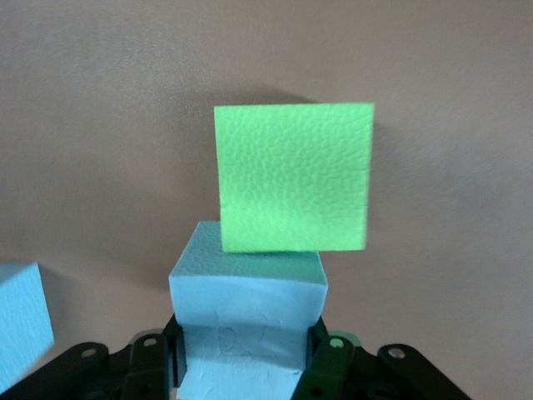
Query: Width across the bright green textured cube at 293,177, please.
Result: 5.9 centimetres
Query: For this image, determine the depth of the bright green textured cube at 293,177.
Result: 12.7 centimetres
